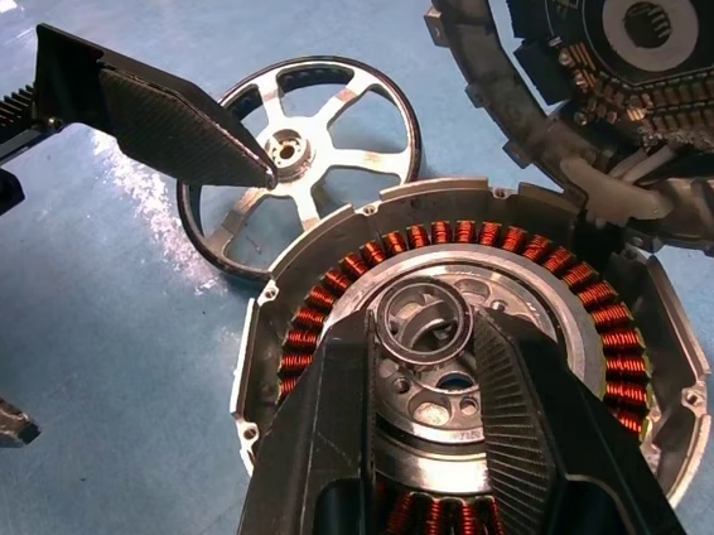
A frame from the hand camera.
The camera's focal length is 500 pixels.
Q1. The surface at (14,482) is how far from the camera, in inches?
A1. ~5 inches.

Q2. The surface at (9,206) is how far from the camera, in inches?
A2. ~6 inches.

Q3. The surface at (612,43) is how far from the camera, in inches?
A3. ~3 inches.

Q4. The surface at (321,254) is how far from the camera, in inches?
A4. ~5 inches.

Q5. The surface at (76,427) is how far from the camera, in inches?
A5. ~6 inches.

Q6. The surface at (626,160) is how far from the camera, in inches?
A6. ~4 inches.

